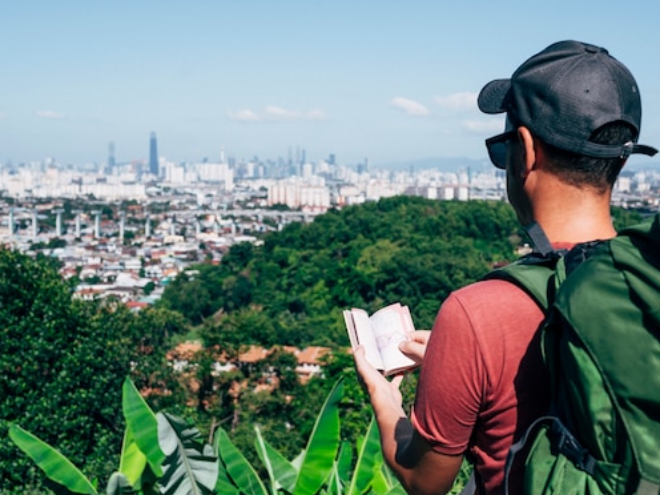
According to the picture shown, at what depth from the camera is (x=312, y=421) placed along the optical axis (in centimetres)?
1449

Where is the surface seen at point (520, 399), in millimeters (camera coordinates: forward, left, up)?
(1116, -254, -203)

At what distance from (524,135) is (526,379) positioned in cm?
34

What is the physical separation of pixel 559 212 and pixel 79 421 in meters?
10.5

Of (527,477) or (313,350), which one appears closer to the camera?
(527,477)

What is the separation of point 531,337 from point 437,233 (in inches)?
1568

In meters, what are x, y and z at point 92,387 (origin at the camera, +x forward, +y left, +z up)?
(11.49, 3.22, -1.90)

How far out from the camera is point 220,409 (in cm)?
1499

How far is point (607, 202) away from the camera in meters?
1.20

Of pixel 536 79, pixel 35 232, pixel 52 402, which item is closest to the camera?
pixel 536 79

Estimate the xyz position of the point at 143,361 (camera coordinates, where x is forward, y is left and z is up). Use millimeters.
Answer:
(13920, 3071, -1870)

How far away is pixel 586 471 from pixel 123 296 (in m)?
40.9

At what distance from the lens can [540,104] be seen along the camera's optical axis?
1149 mm

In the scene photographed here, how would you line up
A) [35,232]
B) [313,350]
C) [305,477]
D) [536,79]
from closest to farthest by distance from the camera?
[536,79] < [305,477] < [313,350] < [35,232]

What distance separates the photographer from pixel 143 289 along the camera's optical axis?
45334 mm

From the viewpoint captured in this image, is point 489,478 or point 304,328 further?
point 304,328

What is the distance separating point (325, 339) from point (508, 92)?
74.9 feet

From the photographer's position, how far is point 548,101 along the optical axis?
1.14 m

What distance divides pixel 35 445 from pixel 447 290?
2740 cm

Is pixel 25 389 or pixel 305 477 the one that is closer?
pixel 305 477

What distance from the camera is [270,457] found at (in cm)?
301

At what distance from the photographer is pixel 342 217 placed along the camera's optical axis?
43.8 metres

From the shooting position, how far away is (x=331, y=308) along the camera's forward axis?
31.6 m
